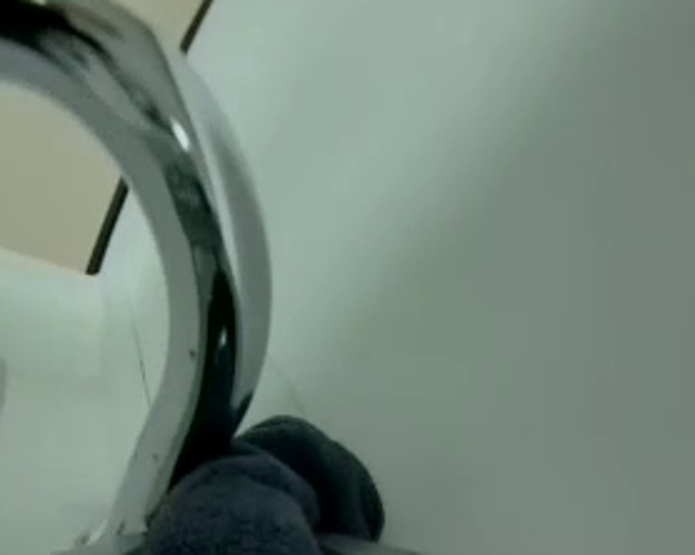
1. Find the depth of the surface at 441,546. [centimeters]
9.9 cm.
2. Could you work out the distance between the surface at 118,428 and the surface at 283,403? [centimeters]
20.9 cm.
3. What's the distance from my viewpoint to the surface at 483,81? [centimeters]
15.7 cm.
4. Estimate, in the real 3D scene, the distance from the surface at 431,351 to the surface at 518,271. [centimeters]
3.8 cm.
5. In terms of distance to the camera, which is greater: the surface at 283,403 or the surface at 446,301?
The surface at 283,403.
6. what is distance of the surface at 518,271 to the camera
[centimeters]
12.1 cm.
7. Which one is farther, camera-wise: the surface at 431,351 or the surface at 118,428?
The surface at 118,428.
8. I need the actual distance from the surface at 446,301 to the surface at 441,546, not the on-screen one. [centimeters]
7.9 cm.
